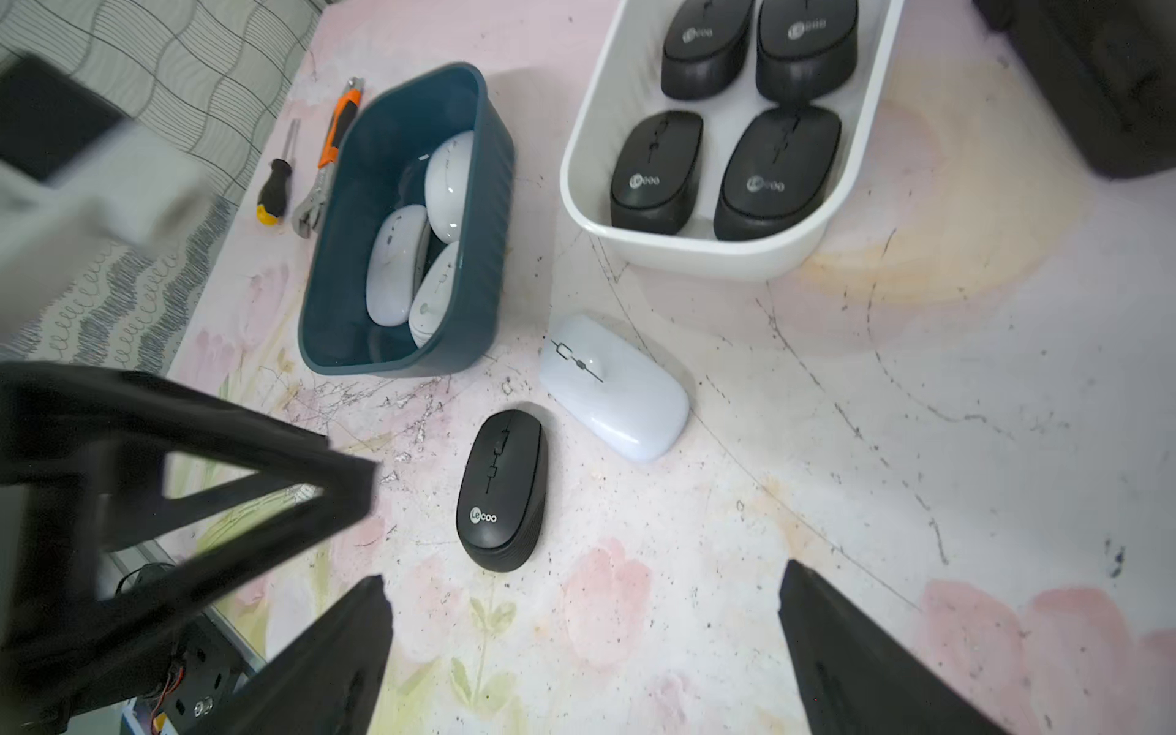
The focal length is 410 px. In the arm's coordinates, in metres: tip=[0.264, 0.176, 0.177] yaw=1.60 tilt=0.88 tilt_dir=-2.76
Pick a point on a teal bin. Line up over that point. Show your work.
Teal bin: pixel (489, 209)
Going straight down, the gripper lands at: (692, 551)
Offset right in the image ≈ -0.129 m
Offset up in the image ≈ 0.225 m
Image right, in the arm's axes = (cos(yaw), sin(yaw)) = (cos(1.60), sin(1.60)) = (-0.029, 1.000)
Image up, in the arm's axes = (-sin(yaw), cos(yaw)) = (-1.000, -0.029)
Move = offset right × image right + offset up × image up = -0.129 × (-0.029, 1.000) + 0.225 × (-1.000, -0.029) = (-0.221, -0.136) m
Target = tip + move = (0.264, 0.176) + (-0.221, -0.136) = (0.043, 0.040) m
Distance to move = √((-0.221)² + (-0.136)²) = 0.259 m
Lined up before the move (within 0.02 m)? 0.259 ≥ 0.02, so no
